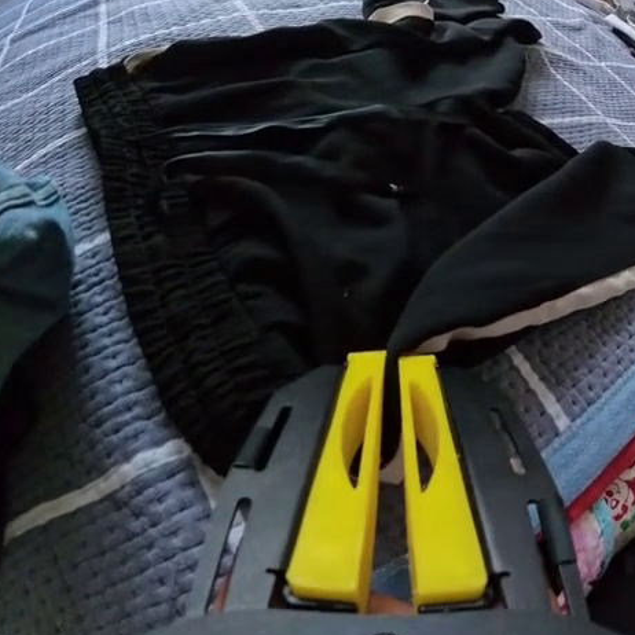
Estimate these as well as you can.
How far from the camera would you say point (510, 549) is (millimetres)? around 58 millimetres
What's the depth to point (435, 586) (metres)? around 0.055 metres
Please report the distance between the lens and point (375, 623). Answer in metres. around 0.045 metres
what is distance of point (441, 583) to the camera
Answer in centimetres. around 5.5 centimetres
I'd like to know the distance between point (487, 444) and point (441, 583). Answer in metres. around 0.036 metres
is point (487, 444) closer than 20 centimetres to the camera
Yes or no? yes
